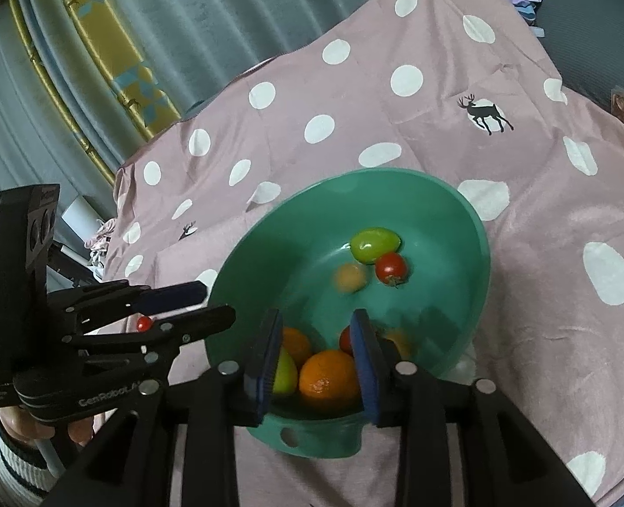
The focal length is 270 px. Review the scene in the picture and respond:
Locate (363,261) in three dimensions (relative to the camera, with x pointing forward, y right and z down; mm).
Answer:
(248, 48, 8)

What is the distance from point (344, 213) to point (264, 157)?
358 mm

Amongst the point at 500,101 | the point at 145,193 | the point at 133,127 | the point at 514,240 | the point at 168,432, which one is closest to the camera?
the point at 168,432

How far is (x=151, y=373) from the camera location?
3.63 inches

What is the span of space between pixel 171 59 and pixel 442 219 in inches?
44.22

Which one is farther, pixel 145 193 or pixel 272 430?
pixel 145 193

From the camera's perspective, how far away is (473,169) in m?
0.28

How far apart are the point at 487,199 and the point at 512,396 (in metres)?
0.20

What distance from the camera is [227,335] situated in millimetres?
201

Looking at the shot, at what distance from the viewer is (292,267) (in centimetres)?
27.4

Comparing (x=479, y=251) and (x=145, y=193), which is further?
(x=145, y=193)

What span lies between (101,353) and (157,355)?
0.109ft

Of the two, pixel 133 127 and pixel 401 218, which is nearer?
pixel 401 218

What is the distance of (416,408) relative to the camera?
0.192 ft

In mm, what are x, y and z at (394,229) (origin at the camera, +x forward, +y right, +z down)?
(242, 76, -22)

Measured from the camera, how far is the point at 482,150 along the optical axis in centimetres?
29.6

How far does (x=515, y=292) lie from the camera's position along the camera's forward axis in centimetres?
16.9

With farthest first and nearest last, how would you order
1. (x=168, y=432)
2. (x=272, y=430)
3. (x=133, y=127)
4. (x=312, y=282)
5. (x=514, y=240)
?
(x=133, y=127) > (x=312, y=282) > (x=514, y=240) > (x=272, y=430) > (x=168, y=432)

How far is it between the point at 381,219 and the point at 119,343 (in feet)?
0.75

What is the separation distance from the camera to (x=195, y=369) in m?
0.27

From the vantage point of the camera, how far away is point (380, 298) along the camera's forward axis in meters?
0.22

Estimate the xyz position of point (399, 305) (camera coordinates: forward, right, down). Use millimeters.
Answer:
(210, 72, 43)

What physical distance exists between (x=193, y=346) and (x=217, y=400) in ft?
0.89
